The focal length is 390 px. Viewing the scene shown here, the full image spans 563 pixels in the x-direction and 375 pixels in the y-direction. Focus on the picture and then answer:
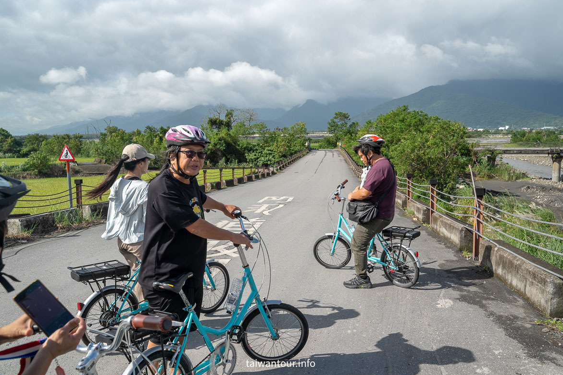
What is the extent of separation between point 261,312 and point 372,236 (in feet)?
7.80

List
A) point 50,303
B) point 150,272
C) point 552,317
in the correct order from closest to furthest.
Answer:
point 50,303 → point 150,272 → point 552,317

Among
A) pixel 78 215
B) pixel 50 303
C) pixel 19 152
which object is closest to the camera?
pixel 50 303

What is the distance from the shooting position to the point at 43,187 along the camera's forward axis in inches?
989

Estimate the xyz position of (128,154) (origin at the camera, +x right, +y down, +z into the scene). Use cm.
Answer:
(-156, -33, 398)

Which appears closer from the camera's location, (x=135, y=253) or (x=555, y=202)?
(x=135, y=253)

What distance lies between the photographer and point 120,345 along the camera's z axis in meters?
2.60

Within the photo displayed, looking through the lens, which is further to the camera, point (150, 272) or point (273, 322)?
point (273, 322)

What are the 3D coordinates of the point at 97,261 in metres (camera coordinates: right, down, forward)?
(-3.27, 1.33, 6.93)

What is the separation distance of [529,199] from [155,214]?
104ft

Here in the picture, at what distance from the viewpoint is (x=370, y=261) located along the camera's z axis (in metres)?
5.67

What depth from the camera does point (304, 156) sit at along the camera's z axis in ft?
240

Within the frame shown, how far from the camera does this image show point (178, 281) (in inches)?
102

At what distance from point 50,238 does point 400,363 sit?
8.18 m

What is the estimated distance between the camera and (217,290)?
481 cm

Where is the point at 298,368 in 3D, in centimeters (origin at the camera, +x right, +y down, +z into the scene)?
(16, 163, 352)

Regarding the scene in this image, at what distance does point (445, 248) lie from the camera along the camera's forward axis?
7.70 meters

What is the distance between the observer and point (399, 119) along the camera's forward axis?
34.1 metres

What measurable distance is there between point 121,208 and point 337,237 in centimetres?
345

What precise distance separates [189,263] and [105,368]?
1.64 metres

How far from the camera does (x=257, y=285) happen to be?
5552 millimetres

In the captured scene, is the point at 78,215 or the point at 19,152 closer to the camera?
the point at 78,215

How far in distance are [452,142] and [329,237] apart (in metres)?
16.1
